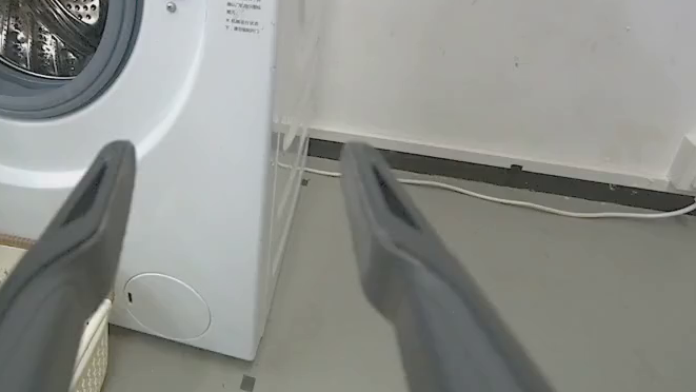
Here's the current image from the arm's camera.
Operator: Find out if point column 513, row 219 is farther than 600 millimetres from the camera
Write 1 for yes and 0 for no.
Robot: 1
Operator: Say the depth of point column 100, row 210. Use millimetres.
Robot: Its depth is about 83 millimetres.
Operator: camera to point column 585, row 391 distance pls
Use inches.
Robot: Maybe 29.7 inches.
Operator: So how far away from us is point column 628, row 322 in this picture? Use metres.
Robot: Maybe 0.863 metres.
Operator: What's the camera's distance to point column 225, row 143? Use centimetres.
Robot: It's roughly 47.5 centimetres from the lens.
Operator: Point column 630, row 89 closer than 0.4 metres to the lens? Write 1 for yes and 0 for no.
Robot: 0
